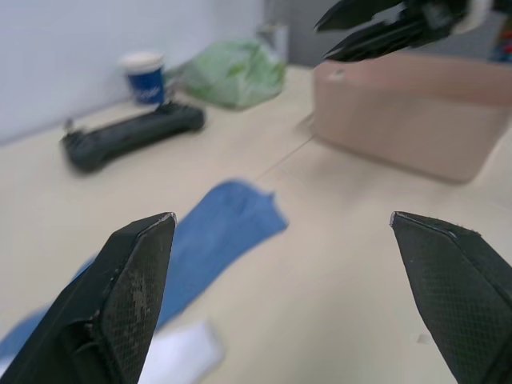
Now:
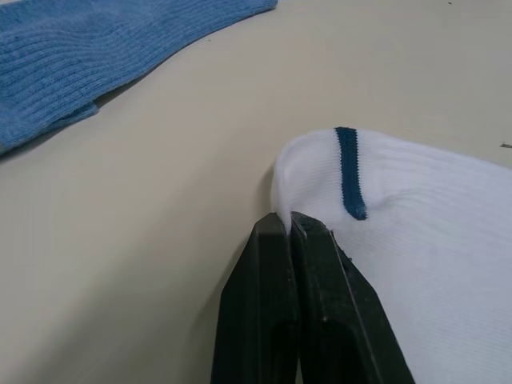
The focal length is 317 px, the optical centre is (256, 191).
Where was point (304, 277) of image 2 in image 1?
out of view
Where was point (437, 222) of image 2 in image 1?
out of view
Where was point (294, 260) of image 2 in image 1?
out of view
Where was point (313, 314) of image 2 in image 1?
on the gripper
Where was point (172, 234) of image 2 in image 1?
out of view
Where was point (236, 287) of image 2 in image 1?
on the gripper
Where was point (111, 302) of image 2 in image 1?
out of view
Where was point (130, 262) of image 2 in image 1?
out of view
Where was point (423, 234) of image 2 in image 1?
out of view
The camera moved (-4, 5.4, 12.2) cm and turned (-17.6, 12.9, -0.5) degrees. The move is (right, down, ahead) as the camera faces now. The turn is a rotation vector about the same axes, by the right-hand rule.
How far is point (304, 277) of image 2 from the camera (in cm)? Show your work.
Same point in image 1: out of view, so can't triangulate
Depth by eye ≈ 6.6 cm
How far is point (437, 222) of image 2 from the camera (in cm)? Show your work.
Same point in image 1: out of view, so can't triangulate
Depth by eye ≈ 10.9 cm
